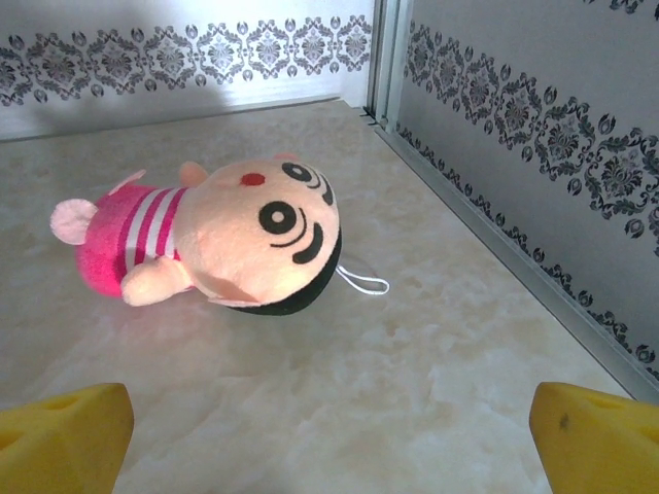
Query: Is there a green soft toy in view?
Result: No.
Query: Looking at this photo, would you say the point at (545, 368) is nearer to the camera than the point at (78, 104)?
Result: Yes.
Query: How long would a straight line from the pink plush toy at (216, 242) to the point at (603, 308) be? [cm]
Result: Roughly 31.2 centimetres.
